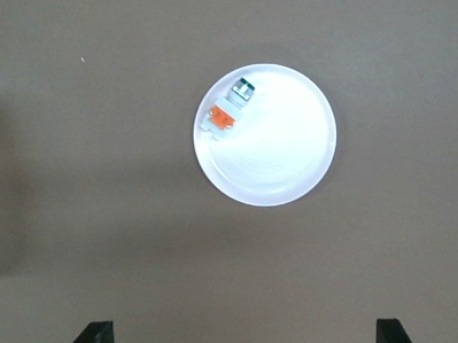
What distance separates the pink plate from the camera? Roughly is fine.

591 millimetres from the camera.

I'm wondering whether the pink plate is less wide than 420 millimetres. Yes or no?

yes

